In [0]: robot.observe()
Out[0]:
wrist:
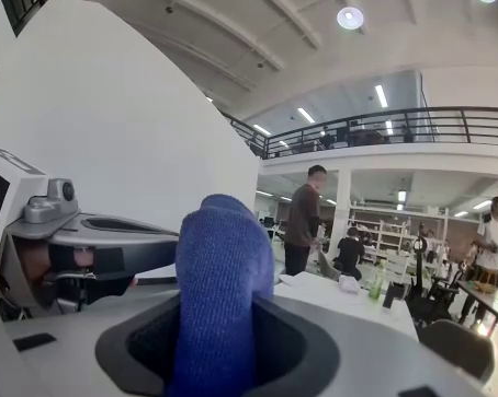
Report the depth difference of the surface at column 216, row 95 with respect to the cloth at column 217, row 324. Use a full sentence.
From the viewpoint, the surface at column 216, row 95 is farther than the cloth at column 217, row 324 by approximately 6.36 metres.
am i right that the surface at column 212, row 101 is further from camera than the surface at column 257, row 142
Yes.
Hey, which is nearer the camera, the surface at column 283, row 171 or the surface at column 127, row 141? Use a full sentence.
Looking at the surface at column 283, row 171 and the surface at column 127, row 141, what sits nearer the lens is the surface at column 127, row 141.
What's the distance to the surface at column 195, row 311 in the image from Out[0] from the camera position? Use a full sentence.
Relative to the camera, the surface at column 195, row 311 in the image from Out[0] sits at a depth of 0.12 metres.
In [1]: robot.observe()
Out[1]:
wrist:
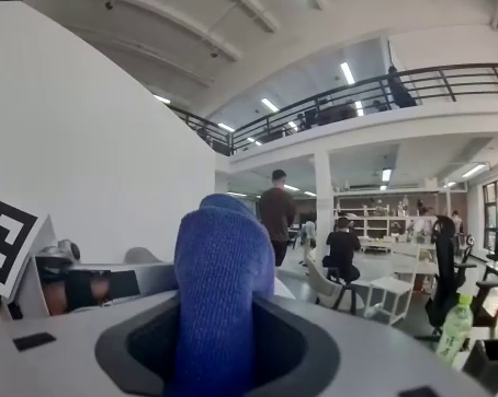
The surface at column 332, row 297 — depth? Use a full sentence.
The z-distance from the camera to the surface at column 332, row 297 is 1.13 metres.
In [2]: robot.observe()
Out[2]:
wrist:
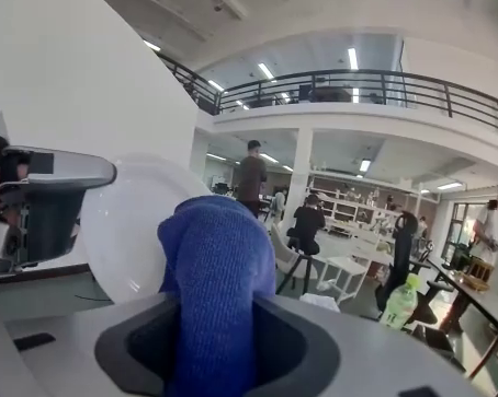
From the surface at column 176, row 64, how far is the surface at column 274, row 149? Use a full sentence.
A straight line from the surface at column 176, row 64 to the surface at column 274, row 149 would be 3.77 metres long.
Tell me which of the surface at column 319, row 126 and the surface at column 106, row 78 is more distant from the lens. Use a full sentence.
From the camera's viewpoint, the farther of the surface at column 319, row 126 and the surface at column 106, row 78 is the surface at column 319, row 126.
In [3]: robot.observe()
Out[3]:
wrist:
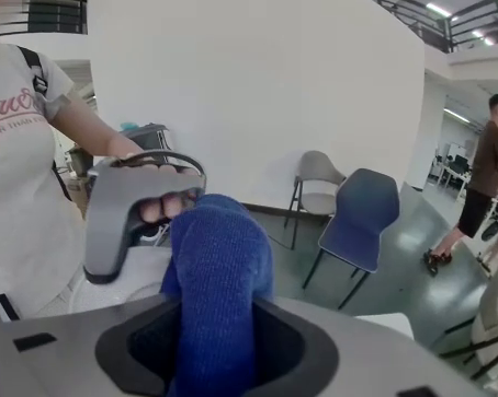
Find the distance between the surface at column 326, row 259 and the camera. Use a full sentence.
The camera is separated from the surface at column 326, row 259 by 1.42 metres.
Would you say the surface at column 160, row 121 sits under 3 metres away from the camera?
Yes.
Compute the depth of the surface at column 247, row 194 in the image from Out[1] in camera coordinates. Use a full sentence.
Measured from the camera, the surface at column 247, row 194 in the image from Out[1] is 7.79 metres away.
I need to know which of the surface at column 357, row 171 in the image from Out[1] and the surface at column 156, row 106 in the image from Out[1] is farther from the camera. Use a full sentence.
For the surface at column 357, row 171 in the image from Out[1] versus the surface at column 156, row 106 in the image from Out[1], the deeper object is the surface at column 357, row 171 in the image from Out[1].
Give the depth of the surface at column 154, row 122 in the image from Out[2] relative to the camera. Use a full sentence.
The image puts the surface at column 154, row 122 in the image from Out[2] at a depth of 1.51 metres.
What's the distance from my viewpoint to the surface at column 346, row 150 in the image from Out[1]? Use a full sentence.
The distance from the camera to the surface at column 346, row 150 in the image from Out[1] is 2.83 metres.
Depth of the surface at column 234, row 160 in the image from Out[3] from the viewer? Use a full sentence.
The surface at column 234, row 160 in the image from Out[3] has a depth from the camera of 1.74 metres.
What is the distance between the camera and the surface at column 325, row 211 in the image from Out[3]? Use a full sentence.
The range from the camera to the surface at column 325, row 211 in the image from Out[3] is 1.25 metres.
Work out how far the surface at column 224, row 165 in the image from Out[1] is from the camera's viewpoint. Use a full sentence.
The surface at column 224, row 165 in the image from Out[1] is at a depth of 4.27 metres.
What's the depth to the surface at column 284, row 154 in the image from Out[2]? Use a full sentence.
Seen from the camera, the surface at column 284, row 154 in the image from Out[2] lies at a depth of 5.81 metres.
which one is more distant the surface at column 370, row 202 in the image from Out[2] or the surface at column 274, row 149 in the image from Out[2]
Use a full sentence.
Of the surface at column 370, row 202 in the image from Out[2] and the surface at column 274, row 149 in the image from Out[2], the camera is farther from the surface at column 274, row 149 in the image from Out[2].
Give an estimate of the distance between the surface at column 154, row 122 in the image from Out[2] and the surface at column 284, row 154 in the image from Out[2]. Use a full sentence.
Measured point to point, the surface at column 154, row 122 in the image from Out[2] and the surface at column 284, row 154 in the image from Out[2] are 4.91 metres apart.
